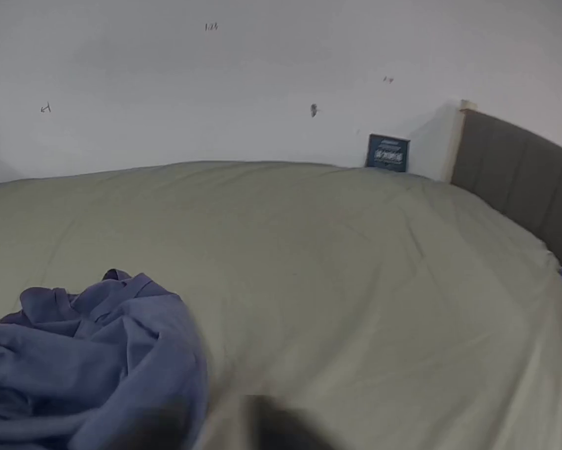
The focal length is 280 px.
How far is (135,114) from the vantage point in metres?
0.84

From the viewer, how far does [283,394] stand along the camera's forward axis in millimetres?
231

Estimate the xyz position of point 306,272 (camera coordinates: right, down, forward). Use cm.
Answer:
(3.7, 6.7, 40.2)

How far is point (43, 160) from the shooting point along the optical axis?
829 mm

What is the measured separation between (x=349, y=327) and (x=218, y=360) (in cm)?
15.9

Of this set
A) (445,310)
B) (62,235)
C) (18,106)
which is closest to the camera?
(445,310)

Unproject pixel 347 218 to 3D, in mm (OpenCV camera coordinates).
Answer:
(138, -16, 578)

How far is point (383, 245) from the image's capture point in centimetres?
49.4

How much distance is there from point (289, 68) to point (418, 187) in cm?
55.7

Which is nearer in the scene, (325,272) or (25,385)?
(25,385)

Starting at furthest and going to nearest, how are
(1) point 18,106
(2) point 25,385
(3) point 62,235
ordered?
(1) point 18,106
(3) point 62,235
(2) point 25,385

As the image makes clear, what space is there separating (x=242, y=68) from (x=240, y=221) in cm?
60.9

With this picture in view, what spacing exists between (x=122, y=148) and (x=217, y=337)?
0.88 meters

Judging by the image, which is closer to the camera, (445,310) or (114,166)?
(445,310)

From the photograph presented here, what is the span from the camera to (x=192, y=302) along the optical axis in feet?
1.05

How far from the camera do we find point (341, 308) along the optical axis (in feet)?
1.12

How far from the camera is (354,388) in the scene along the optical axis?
0.802 feet

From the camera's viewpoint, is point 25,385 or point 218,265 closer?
point 25,385

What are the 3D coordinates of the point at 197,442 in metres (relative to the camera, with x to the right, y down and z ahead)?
(-0.062, 0.179, 0.176)

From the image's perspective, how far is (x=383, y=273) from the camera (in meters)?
0.42

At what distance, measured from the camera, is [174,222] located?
499 millimetres

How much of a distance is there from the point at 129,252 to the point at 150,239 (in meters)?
0.05

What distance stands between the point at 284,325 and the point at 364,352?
0.320ft
